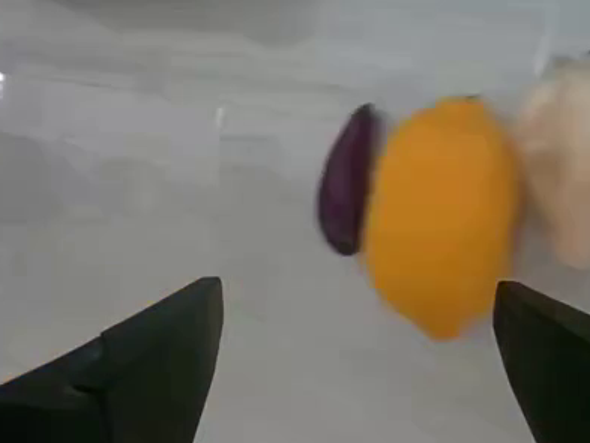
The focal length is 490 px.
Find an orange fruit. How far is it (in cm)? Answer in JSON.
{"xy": [439, 213], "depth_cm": 14.8}
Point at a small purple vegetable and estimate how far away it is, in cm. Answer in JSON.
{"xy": [346, 200], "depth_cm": 19.3}
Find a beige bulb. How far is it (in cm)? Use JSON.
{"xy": [586, 153], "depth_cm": 13.7}
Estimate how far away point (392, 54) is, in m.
0.201
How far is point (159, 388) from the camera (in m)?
0.072
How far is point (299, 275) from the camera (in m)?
0.218
